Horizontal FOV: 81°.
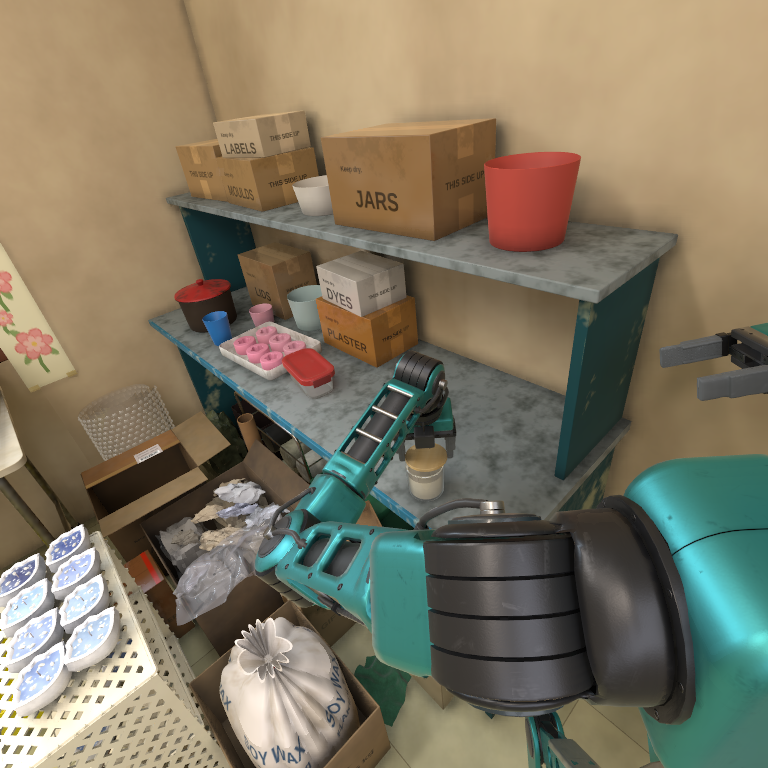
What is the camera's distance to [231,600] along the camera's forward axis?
1203mm

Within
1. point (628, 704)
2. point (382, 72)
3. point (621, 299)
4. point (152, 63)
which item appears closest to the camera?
point (628, 704)

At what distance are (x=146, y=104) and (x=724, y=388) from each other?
1811mm

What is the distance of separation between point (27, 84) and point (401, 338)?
130.8cm

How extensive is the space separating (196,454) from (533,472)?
116.7cm

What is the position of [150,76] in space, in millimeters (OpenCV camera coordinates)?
(-774, -1019, 1486)

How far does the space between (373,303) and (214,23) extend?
1.07 metres

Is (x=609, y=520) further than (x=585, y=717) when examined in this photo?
No

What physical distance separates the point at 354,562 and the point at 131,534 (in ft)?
4.55

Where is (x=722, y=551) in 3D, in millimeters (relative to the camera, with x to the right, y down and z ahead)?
(155, 77, 206)

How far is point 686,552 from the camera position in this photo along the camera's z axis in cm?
21.6

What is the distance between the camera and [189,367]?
1.87 m

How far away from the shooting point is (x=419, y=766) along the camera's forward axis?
3.526 ft

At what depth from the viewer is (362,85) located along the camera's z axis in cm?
109.2

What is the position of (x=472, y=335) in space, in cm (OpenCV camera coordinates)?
(23.7, -13.0, 120.3)

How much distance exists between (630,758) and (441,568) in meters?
1.23

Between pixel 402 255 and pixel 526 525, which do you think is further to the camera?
pixel 402 255

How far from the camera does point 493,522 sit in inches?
10.08

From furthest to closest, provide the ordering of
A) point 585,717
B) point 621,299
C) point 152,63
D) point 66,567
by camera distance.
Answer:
1. point 152,63
2. point 585,717
3. point 66,567
4. point 621,299

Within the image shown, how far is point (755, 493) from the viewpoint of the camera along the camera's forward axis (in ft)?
0.74

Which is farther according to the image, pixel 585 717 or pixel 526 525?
pixel 585 717

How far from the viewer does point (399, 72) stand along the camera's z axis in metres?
1.00

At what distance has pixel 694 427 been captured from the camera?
87.5cm
